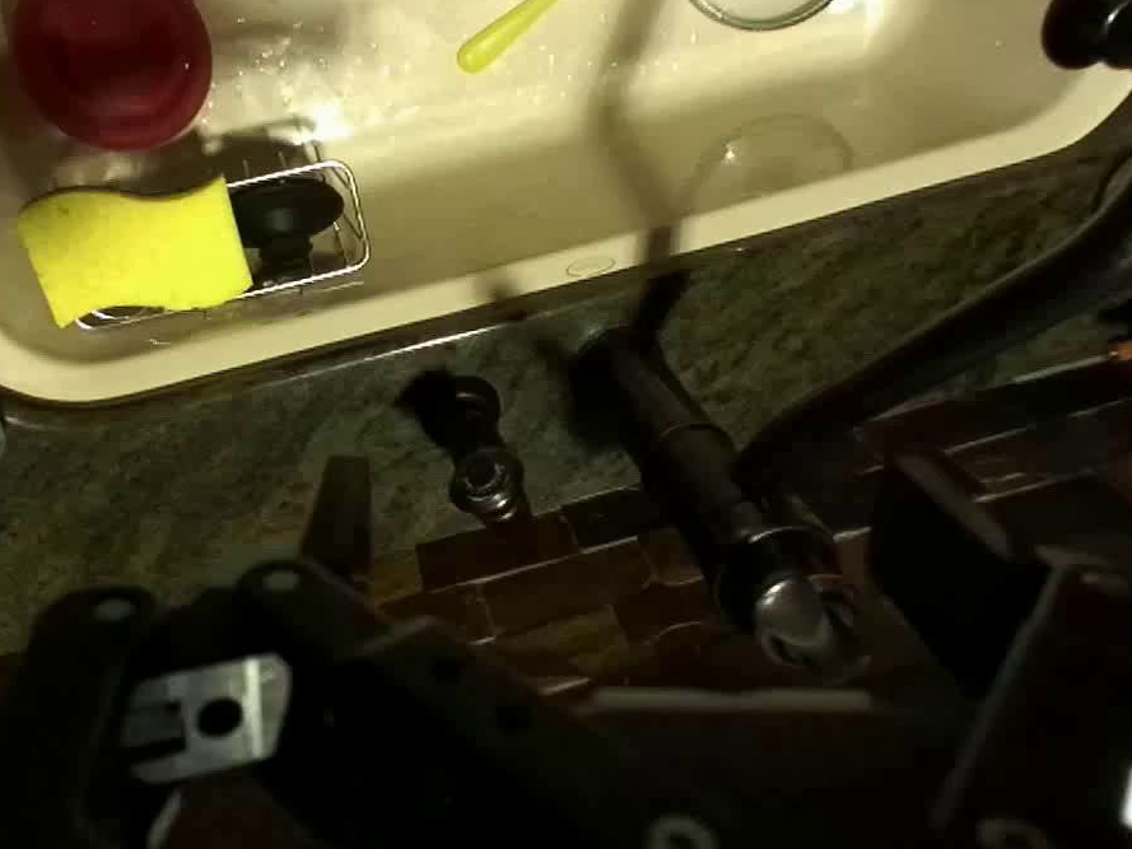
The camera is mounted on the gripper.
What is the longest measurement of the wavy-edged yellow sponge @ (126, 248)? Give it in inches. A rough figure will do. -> Roughly 5 inches
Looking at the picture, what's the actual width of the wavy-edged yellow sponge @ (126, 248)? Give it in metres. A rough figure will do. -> Roughly 0.06 metres
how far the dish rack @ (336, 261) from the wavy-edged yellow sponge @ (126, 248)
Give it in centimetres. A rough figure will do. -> Roughly 13 centimetres
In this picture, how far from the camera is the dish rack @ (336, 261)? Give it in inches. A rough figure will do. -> Roughly 23 inches
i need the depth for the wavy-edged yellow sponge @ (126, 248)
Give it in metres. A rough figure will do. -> Roughly 0.53 metres
